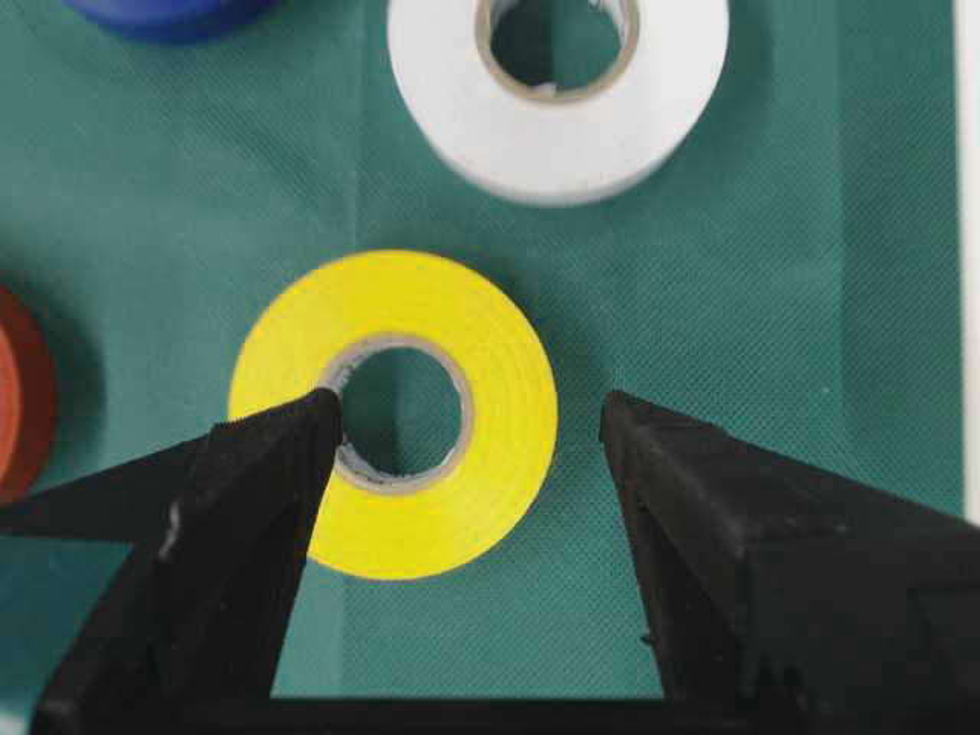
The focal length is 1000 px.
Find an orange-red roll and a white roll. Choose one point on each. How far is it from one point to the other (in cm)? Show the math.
Orange-red roll: pixel (25, 400), depth ≈ 22.9 cm
White roll: pixel (559, 123), depth ≈ 22.1 cm
Gap across the image ≈ 13.7 cm
Depth gap = 22.9 - 22.1 = 0.8 cm
Straight-line distance = √(gap across the image² + depth gap²) = √(13.7² + 0.8²) = 13.7 cm
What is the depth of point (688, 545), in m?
0.113
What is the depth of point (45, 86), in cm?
24.5
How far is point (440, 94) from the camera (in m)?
0.223
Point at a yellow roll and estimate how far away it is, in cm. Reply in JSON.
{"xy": [492, 337], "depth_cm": 22.0}
